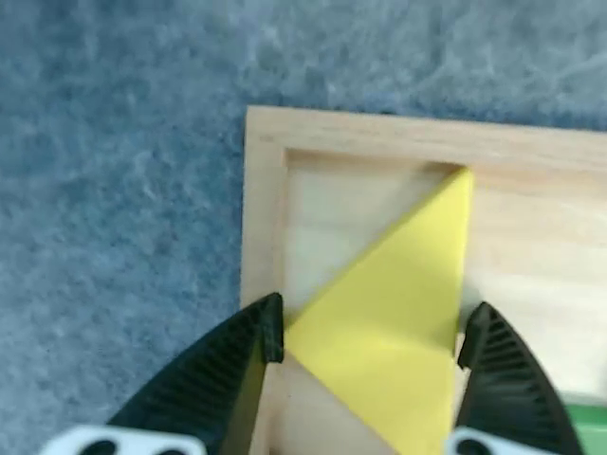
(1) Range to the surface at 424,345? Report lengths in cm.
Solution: 11.8 centimeters
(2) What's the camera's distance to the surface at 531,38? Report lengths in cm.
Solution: 9.9 centimeters
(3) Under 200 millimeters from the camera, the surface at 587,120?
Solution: yes
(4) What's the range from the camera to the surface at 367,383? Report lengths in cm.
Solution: 12.3 centimeters
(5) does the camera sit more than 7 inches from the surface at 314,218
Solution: no
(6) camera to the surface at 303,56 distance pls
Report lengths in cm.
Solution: 10.7 centimeters
